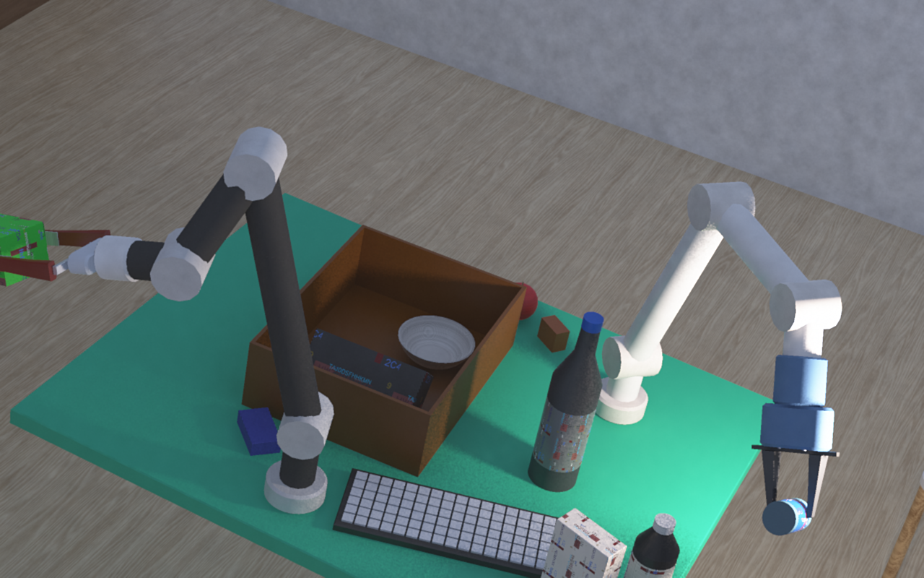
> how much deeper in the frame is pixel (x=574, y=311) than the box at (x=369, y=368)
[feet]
6.6
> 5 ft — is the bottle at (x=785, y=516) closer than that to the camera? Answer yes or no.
No
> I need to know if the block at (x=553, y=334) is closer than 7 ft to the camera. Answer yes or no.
No
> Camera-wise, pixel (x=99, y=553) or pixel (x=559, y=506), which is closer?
pixel (x=559, y=506)
